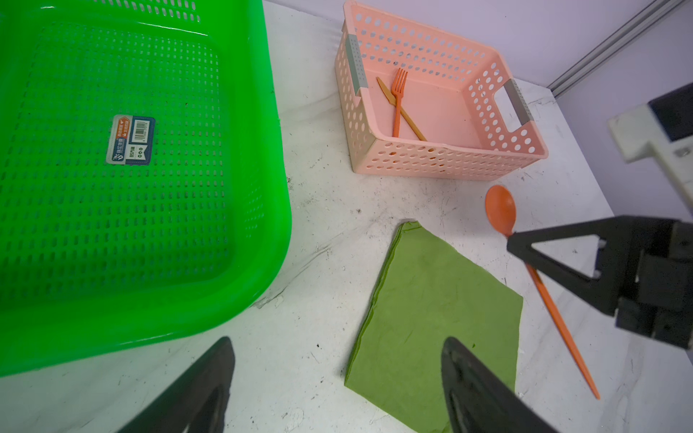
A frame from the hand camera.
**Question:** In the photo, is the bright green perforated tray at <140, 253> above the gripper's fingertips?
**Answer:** yes

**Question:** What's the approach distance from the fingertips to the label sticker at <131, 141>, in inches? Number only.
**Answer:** 7.5

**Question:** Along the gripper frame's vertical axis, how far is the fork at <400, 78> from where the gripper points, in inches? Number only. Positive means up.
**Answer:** +3.7

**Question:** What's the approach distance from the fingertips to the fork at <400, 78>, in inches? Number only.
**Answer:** 16.0

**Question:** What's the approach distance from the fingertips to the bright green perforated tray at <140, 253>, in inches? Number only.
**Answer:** 4.7

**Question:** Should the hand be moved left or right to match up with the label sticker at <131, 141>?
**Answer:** left

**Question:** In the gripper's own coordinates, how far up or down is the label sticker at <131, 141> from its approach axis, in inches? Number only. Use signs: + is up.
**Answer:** +1.5

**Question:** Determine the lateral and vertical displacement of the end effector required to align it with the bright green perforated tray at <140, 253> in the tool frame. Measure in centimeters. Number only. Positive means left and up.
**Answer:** [+17.5, -3.9]

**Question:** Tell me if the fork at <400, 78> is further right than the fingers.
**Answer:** yes

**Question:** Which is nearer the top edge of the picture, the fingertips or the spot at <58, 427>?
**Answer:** the fingertips

